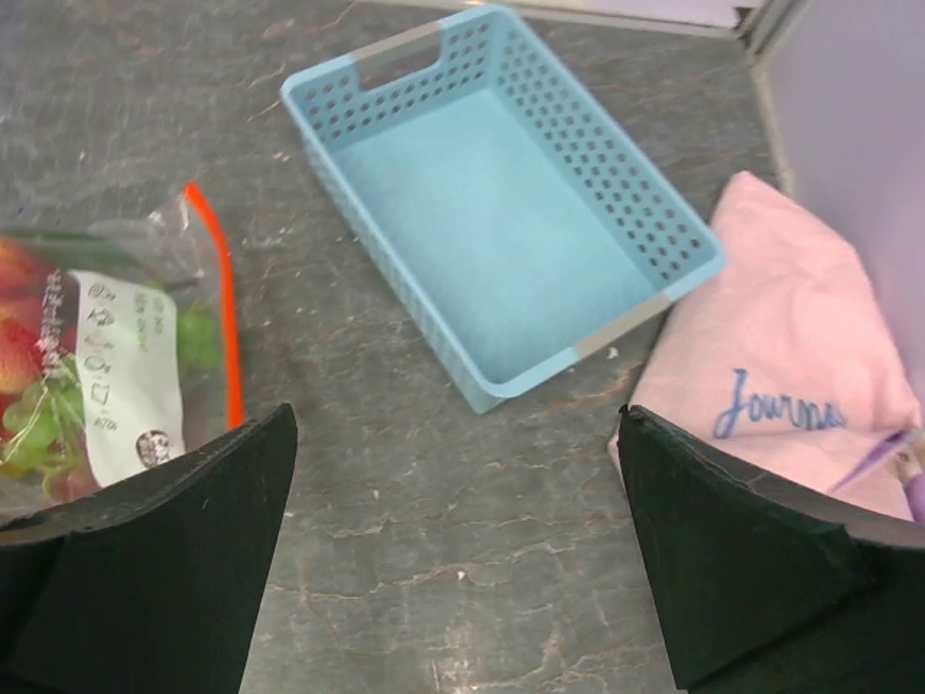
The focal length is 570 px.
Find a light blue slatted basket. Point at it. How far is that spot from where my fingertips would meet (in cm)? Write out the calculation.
Where the fingertips would meet: at (455, 412), depth ≈ 14.9 cm
Light blue slatted basket: at (525, 232), depth ≈ 48.3 cm
Ahead = object depth − fingertip depth = 48.3 − 14.9 = 33.4 cm
Right of the fingertips ≈ 5.6 cm
Down from the fingertips ≈ -11.7 cm
Distance = √(ahead² + right² + down²) = √(33.4² + 5.6² + (-11.7)²) = 35.8 cm
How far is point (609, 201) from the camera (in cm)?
47.3
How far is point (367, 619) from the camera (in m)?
0.36
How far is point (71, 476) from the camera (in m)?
0.31
